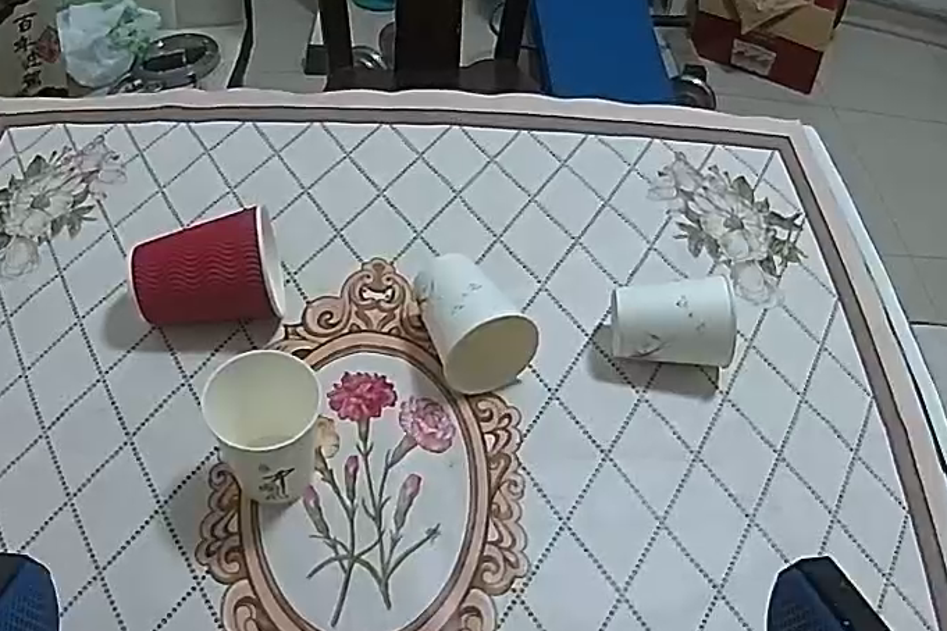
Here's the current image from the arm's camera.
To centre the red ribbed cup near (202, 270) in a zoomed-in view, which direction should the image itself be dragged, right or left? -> Right
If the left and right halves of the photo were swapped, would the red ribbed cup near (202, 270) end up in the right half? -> Yes
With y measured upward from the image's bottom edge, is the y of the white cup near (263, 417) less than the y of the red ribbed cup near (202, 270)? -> Yes
